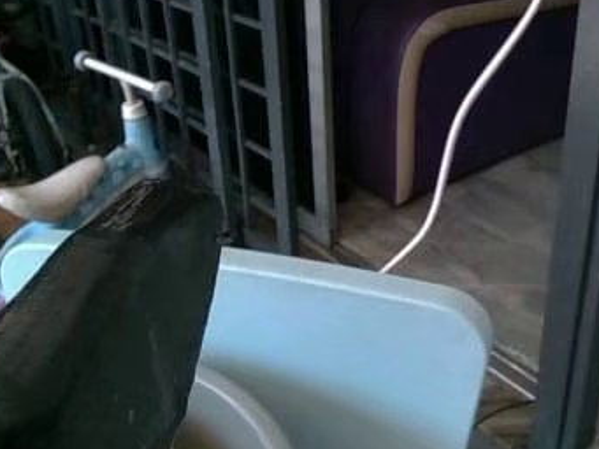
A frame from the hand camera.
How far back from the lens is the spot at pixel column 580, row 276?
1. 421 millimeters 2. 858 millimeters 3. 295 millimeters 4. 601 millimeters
2
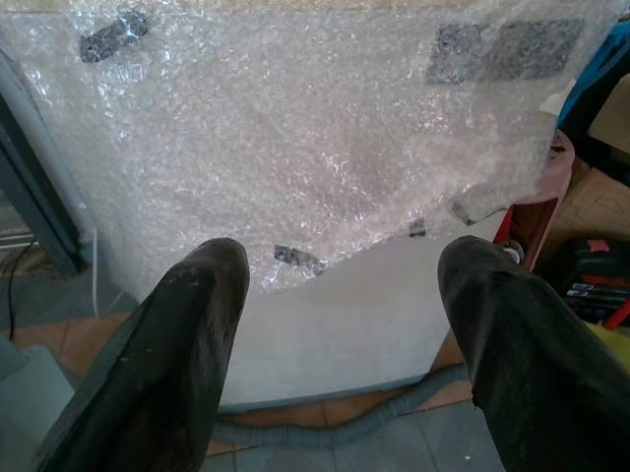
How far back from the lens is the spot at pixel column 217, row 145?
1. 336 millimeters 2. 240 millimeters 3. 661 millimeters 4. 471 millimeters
1
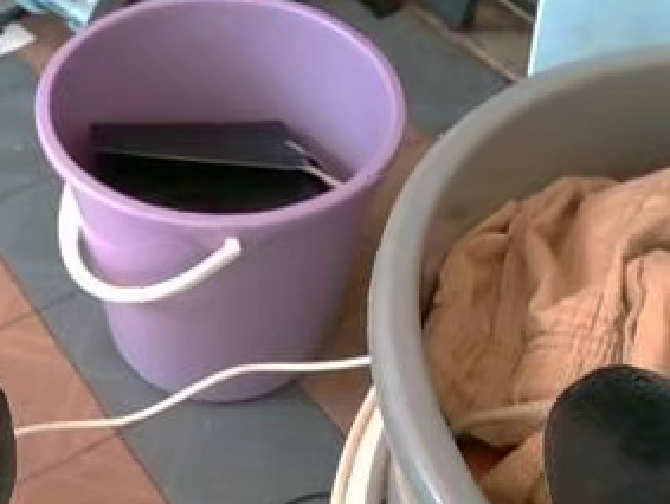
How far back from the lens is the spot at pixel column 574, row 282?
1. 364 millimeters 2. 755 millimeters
1
